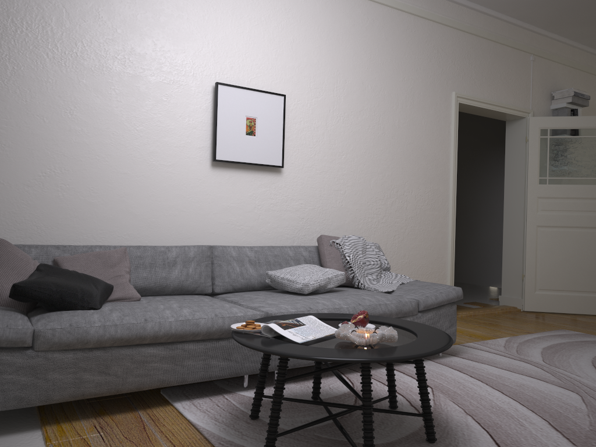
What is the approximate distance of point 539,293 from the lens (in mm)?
5699

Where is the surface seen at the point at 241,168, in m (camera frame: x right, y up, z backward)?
(-0.58, 0.42, -3.92)

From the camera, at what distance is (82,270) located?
2.91 metres

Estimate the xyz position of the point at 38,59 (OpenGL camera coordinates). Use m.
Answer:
(-1.73, 1.01, -3.17)

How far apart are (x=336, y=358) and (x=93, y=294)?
142cm

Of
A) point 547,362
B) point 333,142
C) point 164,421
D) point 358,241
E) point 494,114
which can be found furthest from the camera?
point 494,114

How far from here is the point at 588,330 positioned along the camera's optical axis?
474 centimetres

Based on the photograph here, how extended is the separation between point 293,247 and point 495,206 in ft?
17.8

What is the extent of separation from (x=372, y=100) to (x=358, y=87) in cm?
18

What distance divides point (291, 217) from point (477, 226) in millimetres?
5303

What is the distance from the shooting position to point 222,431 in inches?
86.3

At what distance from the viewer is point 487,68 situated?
17.8 ft

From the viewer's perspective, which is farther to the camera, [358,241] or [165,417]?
[358,241]

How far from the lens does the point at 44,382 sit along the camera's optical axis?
2.18 metres

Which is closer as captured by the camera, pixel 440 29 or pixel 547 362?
pixel 547 362

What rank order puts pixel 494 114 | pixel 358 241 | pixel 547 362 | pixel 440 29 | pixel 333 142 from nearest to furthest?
1. pixel 547 362
2. pixel 358 241
3. pixel 333 142
4. pixel 440 29
5. pixel 494 114

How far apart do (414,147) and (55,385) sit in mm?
3644

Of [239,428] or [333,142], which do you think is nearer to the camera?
[239,428]

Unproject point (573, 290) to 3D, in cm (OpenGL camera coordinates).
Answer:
(279, -72, -563)

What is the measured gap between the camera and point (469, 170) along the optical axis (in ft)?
28.8

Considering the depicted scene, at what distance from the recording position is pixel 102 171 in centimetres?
338

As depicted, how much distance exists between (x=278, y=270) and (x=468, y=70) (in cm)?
316

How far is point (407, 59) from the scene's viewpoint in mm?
4819
